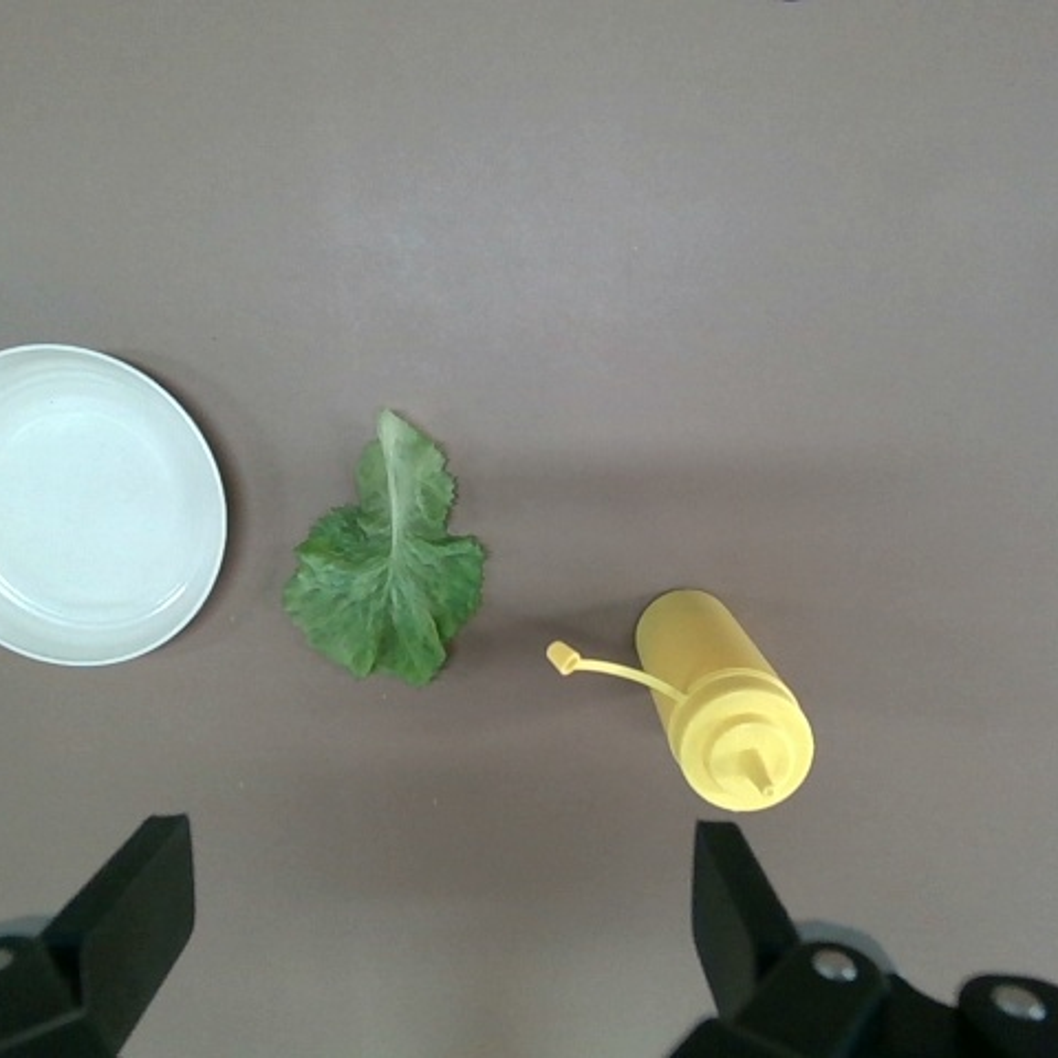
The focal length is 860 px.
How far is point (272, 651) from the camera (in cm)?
56.0
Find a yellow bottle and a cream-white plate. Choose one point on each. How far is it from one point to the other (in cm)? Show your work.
Yellow bottle: pixel (735, 726), depth: about 38.2 cm
Cream-white plate: pixel (65, 486), depth: about 53.3 cm
Difference in the image plane: about 39.7 cm
Depth difference = 53.3 - 38.2 = 15.1 cm
Distance = sqrt(difference in the image plane^2 + depth difference^2) = sqrt(39.7^2 + 15.1^2) = 42.5 cm
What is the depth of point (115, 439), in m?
0.526
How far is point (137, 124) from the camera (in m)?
0.493
